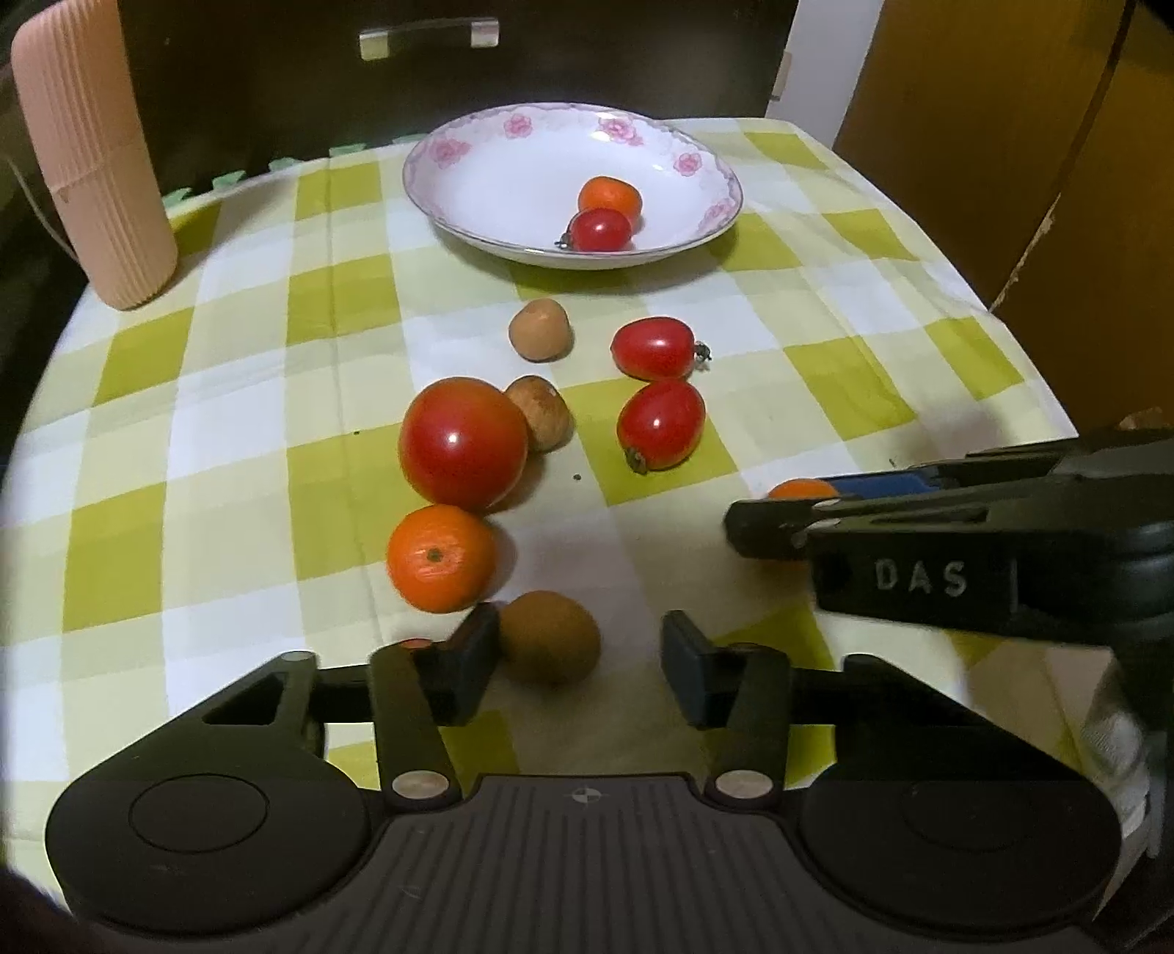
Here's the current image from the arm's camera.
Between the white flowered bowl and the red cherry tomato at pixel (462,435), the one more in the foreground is the red cherry tomato.
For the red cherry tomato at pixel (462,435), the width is 4.0 centimetres.
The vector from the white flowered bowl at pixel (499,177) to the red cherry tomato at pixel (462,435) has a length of 21.3 centimetres.
